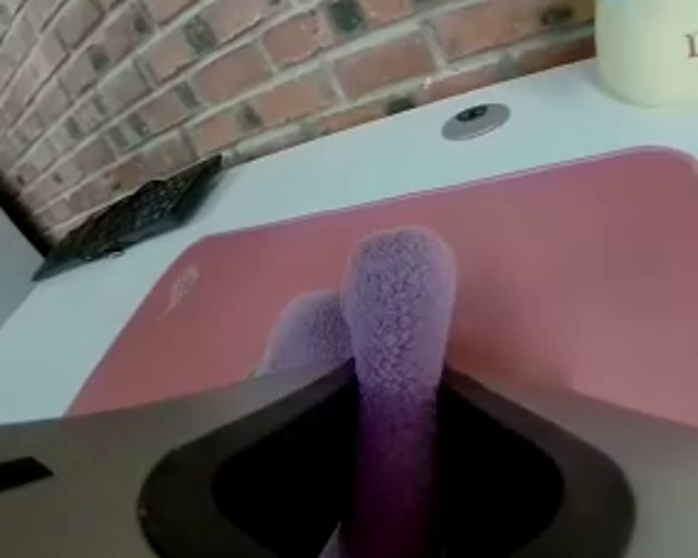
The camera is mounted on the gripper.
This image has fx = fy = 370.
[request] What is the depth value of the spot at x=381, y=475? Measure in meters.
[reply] Approximately 0.101 m.
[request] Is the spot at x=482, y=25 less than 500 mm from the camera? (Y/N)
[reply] Y
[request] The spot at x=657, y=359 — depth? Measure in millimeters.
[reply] Roughly 104 mm from the viewpoint.
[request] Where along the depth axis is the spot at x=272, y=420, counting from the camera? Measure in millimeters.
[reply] Somewhere near 80 mm.
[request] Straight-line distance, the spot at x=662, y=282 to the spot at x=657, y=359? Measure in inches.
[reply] I get 1.3 in.
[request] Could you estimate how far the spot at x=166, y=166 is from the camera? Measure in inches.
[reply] The camera is 21.4 in from the spot at x=166, y=166.
